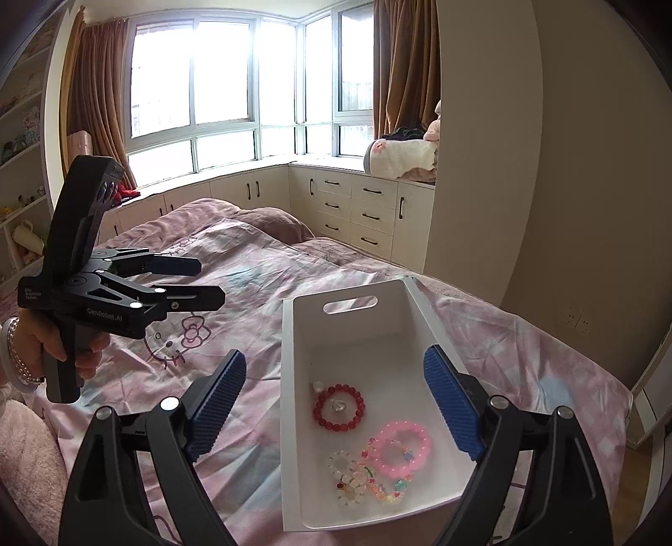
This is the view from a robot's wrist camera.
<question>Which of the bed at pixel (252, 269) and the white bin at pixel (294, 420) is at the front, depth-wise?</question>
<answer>I'd say the white bin.</answer>
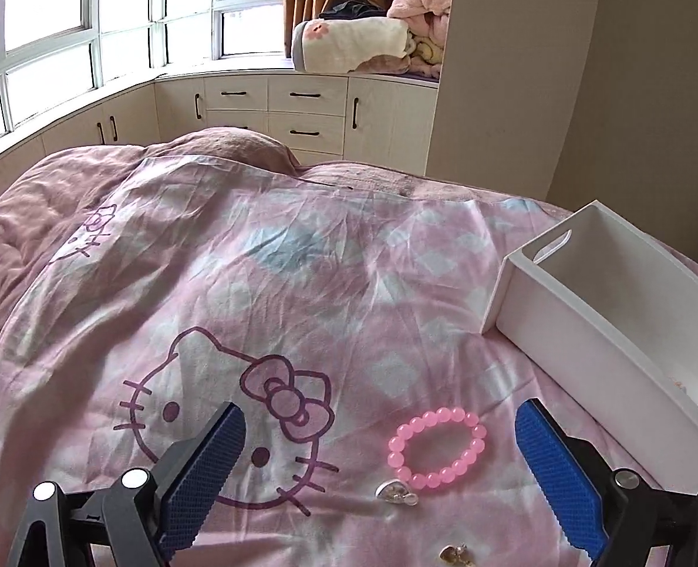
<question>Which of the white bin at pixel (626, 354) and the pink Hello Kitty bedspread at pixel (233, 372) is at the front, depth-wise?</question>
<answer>I'd say the white bin.</answer>
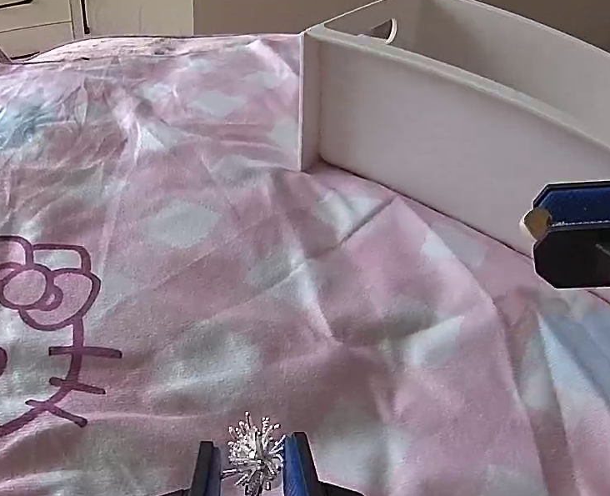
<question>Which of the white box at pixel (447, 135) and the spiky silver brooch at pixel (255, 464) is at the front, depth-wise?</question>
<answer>I'd say the spiky silver brooch.</answer>
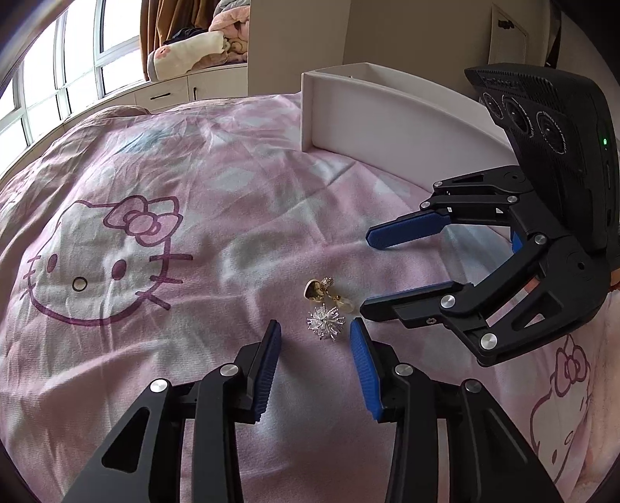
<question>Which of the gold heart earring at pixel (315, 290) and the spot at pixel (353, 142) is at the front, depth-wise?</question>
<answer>I'd say the gold heart earring at pixel (315, 290).</answer>
